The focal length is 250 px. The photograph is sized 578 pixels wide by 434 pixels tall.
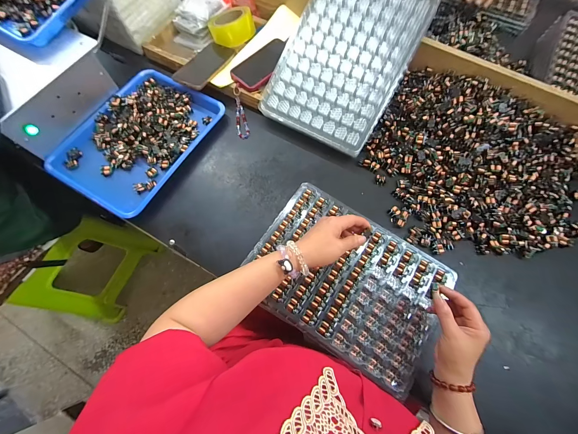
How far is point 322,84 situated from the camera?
54.9cm

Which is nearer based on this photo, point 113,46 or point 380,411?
point 380,411

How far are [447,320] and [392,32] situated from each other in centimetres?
55.0

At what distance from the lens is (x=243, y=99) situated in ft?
1.979

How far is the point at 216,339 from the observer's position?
1.088 feet

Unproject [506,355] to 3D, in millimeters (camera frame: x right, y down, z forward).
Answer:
(380, 241, 445)

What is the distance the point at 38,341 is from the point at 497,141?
176.5 centimetres

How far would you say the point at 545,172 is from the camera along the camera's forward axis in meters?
0.542

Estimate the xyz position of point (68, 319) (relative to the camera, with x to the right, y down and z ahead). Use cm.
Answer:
(-95.4, 44.4, 109.9)

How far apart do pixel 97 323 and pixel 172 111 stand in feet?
3.356

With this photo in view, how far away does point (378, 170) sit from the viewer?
56.2 centimetres

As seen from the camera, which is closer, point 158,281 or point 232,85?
point 232,85

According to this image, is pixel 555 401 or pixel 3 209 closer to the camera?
pixel 555 401

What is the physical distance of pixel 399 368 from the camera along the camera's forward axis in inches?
16.38

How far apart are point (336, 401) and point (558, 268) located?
0.536 meters

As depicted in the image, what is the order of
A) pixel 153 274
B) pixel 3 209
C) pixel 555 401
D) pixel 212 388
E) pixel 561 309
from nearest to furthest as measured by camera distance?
pixel 212 388 → pixel 555 401 → pixel 561 309 → pixel 3 209 → pixel 153 274

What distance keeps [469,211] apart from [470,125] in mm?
183

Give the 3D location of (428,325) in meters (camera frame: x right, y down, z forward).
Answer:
(0.240, 0.186, 0.437)

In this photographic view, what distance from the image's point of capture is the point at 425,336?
0.431 metres

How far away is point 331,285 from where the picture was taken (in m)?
0.454

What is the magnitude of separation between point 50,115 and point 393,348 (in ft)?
2.568

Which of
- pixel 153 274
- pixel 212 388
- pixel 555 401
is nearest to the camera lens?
pixel 212 388

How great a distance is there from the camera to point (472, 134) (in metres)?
0.534
